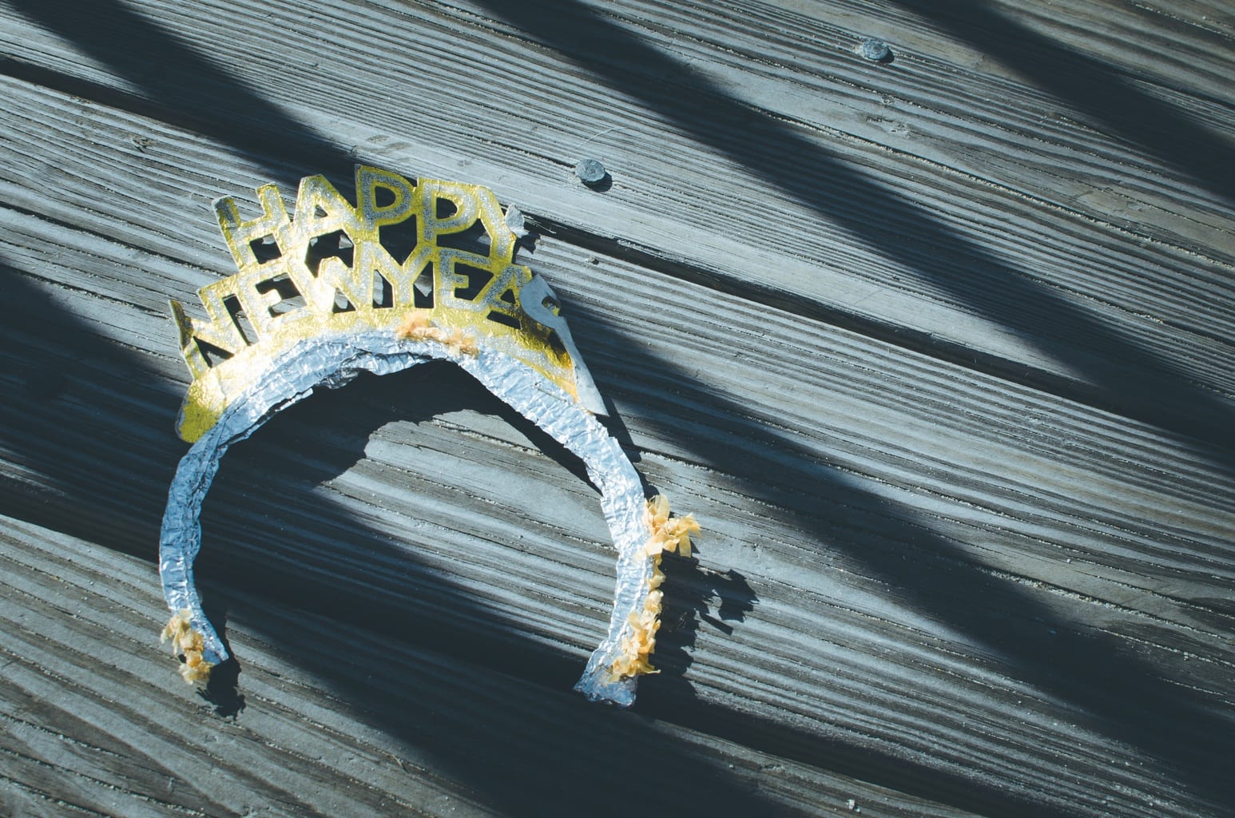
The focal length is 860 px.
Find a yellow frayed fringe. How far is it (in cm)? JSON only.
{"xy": [653, 601], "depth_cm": 24.4}
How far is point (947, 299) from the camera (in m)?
0.28
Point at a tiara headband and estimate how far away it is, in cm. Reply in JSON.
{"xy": [386, 329], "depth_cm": 25.2}
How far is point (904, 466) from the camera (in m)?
0.26
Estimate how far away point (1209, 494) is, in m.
0.27
